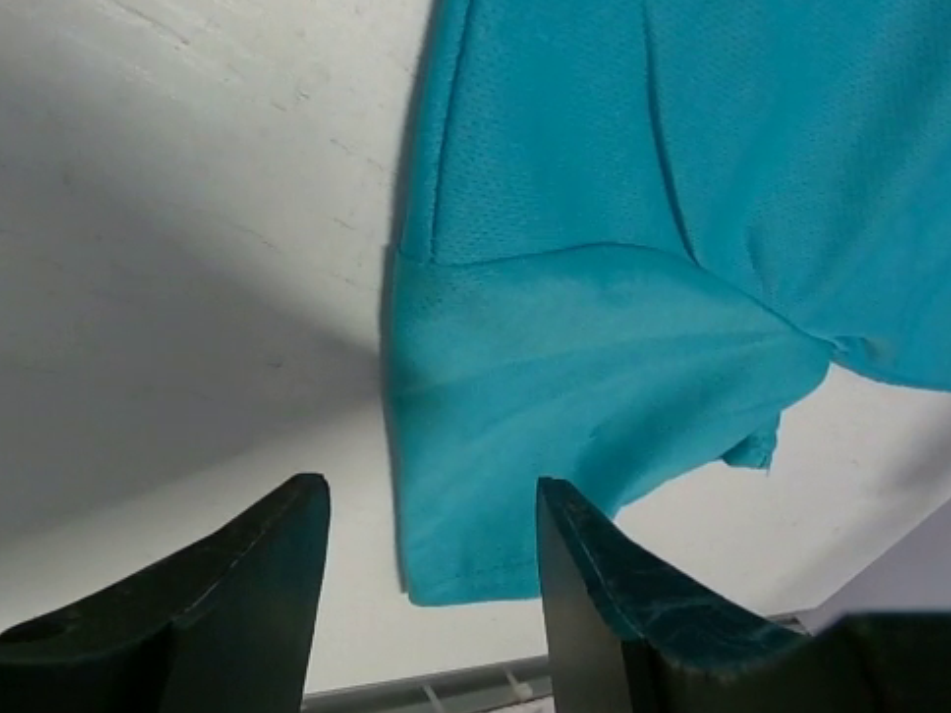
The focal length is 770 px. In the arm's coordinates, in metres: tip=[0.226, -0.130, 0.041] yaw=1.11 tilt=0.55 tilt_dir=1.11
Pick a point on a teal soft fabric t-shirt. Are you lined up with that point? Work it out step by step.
Teal soft fabric t-shirt: pixel (722, 164)
Going straight down, the gripper lands at: (361, 397)
Gap right in the picture ≈ 0.086 m
Gap up in the picture ≈ 0.031 m
Picture right, in the arm's axes = (cos(yaw), sin(yaw)) = (cos(1.11), sin(1.11)) = (0.445, 0.896)
Picture up, in the arm's axes = (-sin(yaw), cos(yaw)) = (-0.896, 0.445)
Move = gap right · picture right + gap up · picture up = 0.086 · (0.445, 0.896) + 0.031 · (-0.896, 0.445) = (0.010, 0.091) m
New position = tip + move = (0.226, -0.130) + (0.010, 0.091) = (0.236, -0.039) m
Distance to move = √(0.010² + 0.091²) = 0.092 m
Lined up (within 0.02 m)? 0.092 ≥ 0.02, so no
